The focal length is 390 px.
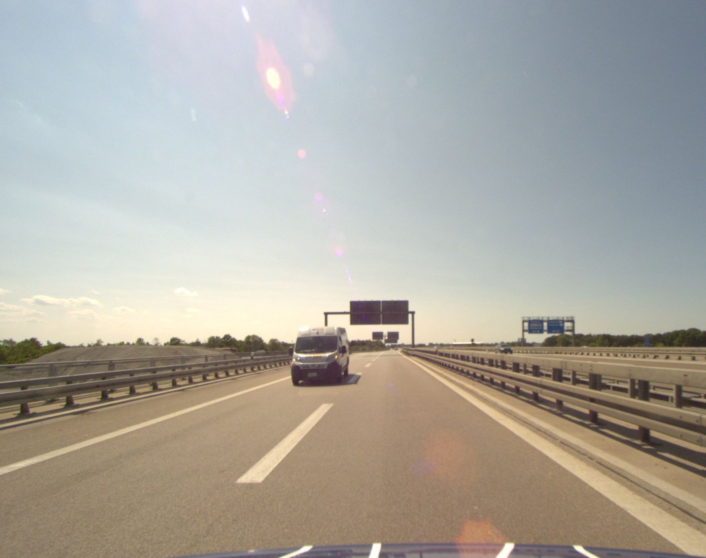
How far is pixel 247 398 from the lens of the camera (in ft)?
41.7

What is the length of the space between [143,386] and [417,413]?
32.9 ft

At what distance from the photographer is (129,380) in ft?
48.9

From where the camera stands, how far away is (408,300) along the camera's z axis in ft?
219

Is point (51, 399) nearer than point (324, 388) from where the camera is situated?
Yes

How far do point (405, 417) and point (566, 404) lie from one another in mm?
3448

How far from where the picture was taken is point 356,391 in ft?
43.9

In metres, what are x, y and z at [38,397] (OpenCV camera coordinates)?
(-7.59, 2.89, 9.64)

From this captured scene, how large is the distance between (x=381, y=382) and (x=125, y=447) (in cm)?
1093

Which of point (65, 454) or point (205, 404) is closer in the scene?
point (65, 454)

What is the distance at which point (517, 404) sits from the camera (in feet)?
29.5

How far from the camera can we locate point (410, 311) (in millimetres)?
65474

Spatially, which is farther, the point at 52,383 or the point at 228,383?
the point at 228,383

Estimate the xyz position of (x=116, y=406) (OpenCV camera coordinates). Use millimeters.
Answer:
(-6952, 3755, 11543)

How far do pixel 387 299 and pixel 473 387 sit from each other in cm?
5400

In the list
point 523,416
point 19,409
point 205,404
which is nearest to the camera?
point 523,416

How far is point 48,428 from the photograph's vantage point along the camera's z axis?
8858 millimetres

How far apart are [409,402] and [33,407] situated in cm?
926

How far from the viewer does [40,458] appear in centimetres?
634

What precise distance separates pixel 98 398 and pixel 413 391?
10.4 meters

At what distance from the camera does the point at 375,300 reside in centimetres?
6728

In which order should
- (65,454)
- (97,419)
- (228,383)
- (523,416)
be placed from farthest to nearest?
(228,383) > (97,419) > (523,416) > (65,454)

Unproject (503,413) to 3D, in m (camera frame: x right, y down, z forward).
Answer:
(3.35, 2.94, 8.16)
